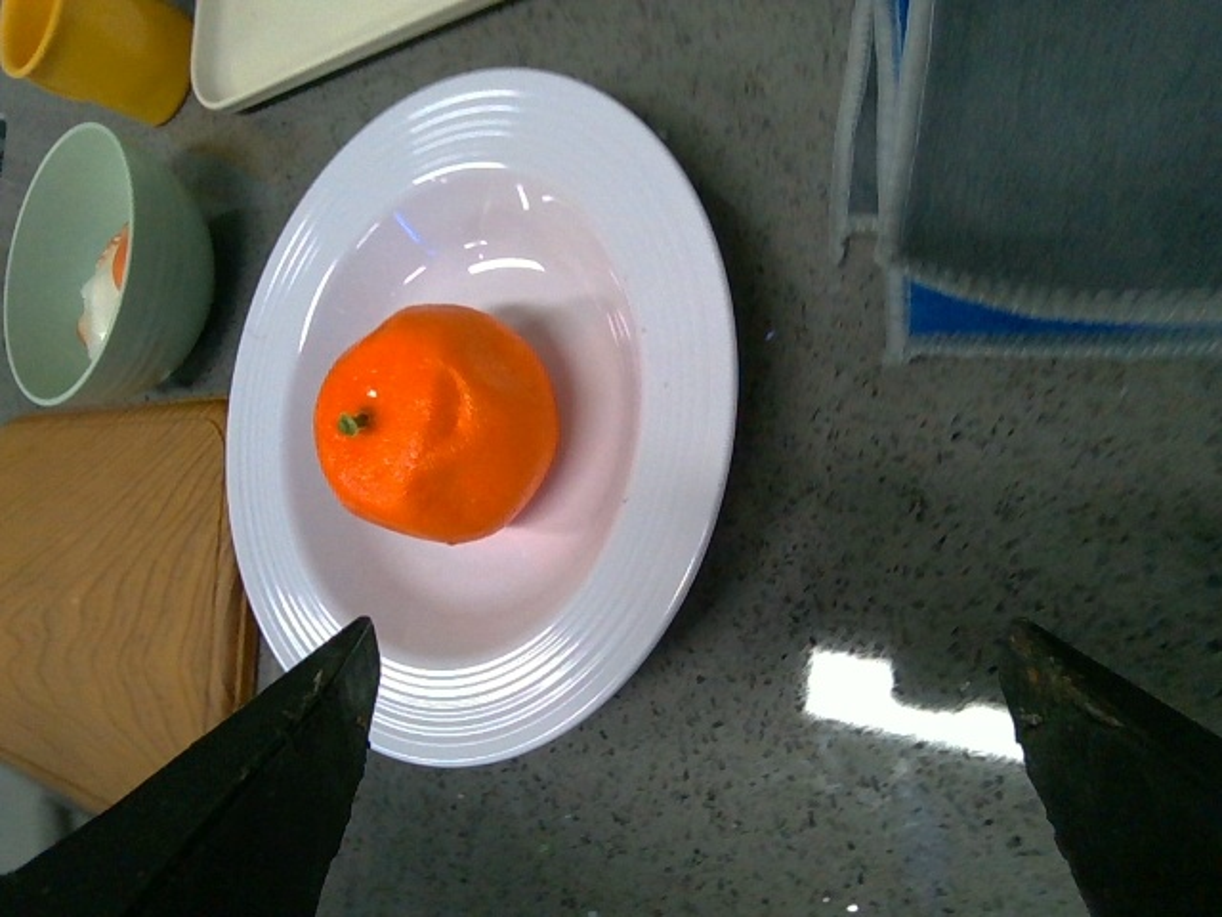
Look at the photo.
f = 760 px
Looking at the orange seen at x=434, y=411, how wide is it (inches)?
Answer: Around 2.8 in across.
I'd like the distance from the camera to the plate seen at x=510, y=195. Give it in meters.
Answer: I'd estimate 0.247 m.
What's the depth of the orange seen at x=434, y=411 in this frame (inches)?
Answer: Estimated at 8.2 in.
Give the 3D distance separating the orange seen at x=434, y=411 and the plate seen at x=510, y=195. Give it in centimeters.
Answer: That's roughly 8.5 cm.
